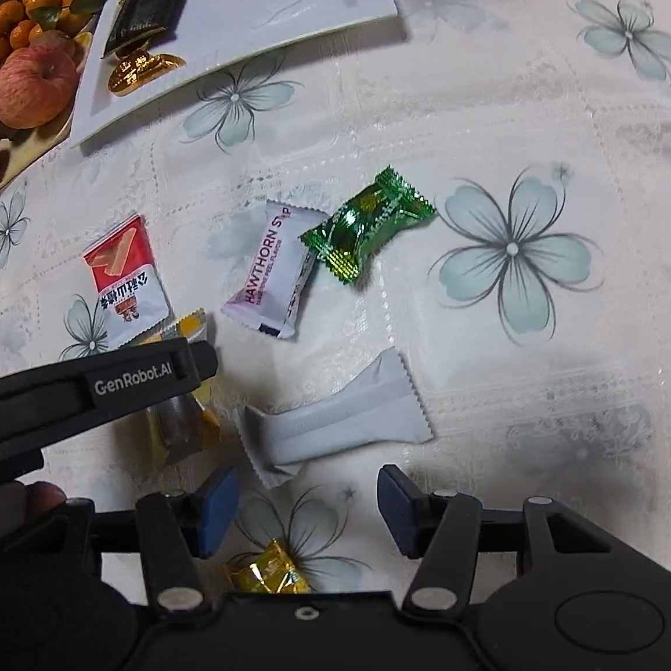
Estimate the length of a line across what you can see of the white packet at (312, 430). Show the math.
Actual size ~ 8.7 cm
Edge pixels: (248, 454), (418, 391)
Size in pixels = sqrt((418 - 248)**2 + (454 - 391)**2) = 181 px
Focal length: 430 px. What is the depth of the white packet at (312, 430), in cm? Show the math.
Distance from the camera = focal length * actual size / size in pixels = 430 * 8.7 / 181 = 20.7 cm
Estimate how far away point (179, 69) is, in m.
0.225
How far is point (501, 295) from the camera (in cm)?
17.7
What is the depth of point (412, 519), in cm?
9.7
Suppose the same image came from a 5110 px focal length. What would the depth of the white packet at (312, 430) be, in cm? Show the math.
Distance from the camera = focal length * actual size / size in pixels = 5110 * 8.7 / 181 = 245.6 cm
